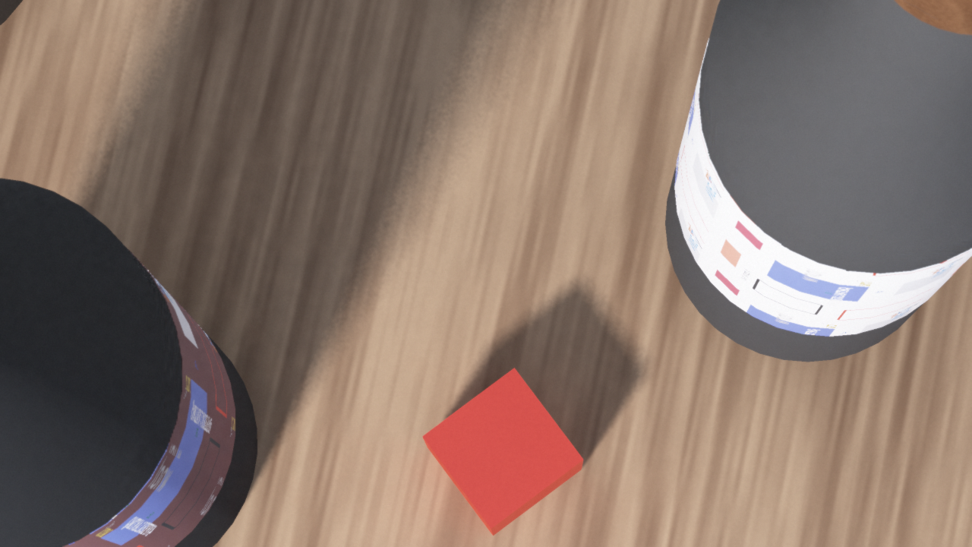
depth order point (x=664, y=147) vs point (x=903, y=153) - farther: point (x=664, y=147)
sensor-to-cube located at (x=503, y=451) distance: 51.1 cm
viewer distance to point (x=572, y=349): 53.8 cm
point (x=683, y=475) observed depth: 53.3 cm
